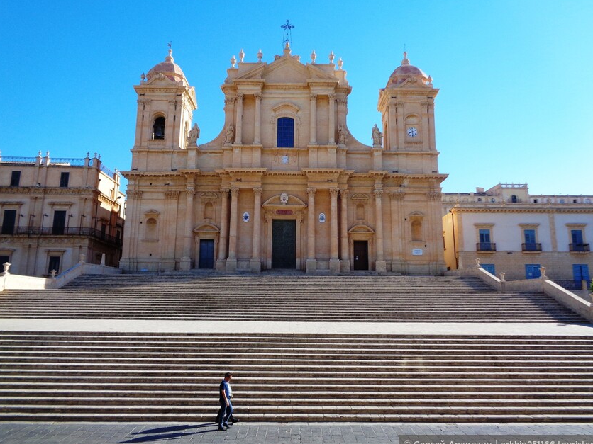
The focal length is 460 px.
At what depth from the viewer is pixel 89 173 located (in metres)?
36.3

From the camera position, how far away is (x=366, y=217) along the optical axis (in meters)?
31.5

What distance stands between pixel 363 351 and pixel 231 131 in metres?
23.0

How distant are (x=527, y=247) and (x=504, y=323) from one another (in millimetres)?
19763

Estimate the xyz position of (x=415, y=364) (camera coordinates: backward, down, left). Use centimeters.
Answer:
(-1177, 368, -307)

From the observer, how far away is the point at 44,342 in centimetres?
1263

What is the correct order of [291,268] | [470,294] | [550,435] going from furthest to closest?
[291,268], [470,294], [550,435]

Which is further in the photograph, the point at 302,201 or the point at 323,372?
the point at 302,201

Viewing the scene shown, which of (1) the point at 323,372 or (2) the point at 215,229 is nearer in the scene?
(1) the point at 323,372

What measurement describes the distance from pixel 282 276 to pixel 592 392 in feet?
54.2

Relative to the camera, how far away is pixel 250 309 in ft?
63.1

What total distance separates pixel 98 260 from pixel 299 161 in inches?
720

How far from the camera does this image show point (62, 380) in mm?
11003

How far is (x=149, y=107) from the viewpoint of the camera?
3327 cm

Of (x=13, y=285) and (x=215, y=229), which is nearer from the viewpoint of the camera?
(x=13, y=285)

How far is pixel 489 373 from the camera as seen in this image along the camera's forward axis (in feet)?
37.1

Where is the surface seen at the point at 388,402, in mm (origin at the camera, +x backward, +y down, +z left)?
(-10221, 4053, -2060)

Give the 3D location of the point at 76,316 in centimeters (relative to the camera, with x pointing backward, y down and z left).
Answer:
(-1786, 371, 856)

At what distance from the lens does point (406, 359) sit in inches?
471

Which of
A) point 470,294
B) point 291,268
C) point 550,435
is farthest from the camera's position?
point 291,268

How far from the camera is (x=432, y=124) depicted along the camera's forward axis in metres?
33.0

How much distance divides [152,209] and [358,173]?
14439mm

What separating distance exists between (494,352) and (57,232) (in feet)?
106
